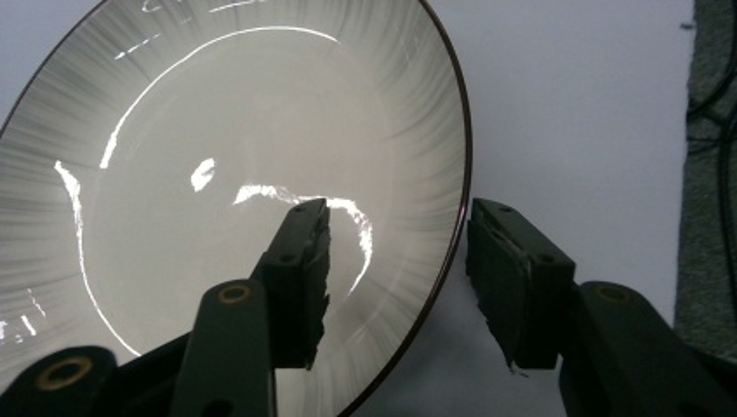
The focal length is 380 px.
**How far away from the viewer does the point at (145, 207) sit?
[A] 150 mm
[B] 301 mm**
[A] 150 mm

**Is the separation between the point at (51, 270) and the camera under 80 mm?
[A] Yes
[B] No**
[B] No

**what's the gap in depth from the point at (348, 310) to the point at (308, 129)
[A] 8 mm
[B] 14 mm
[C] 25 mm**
[C] 25 mm

